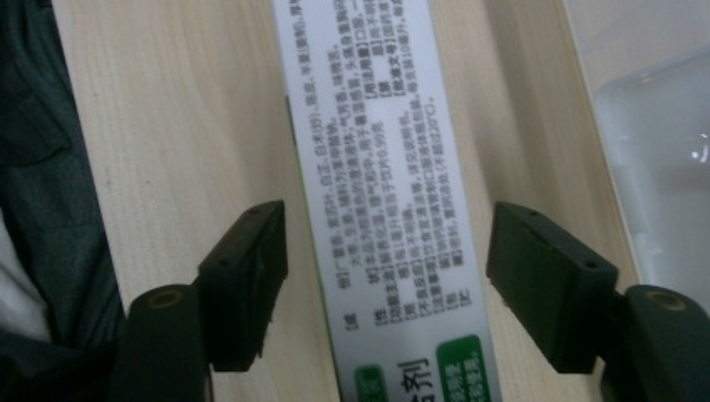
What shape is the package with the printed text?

It is a long, narrow rectangle.

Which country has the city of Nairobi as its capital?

Nairobi is the capital of Kenya.

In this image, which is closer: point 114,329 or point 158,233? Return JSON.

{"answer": "point 158,233"}

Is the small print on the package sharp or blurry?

Somewhat blurry.

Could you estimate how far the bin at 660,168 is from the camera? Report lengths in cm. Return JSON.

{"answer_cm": 16.1}

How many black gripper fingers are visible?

There are two black gripper fingers visible.

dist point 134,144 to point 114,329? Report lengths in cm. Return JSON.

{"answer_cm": 15.1}

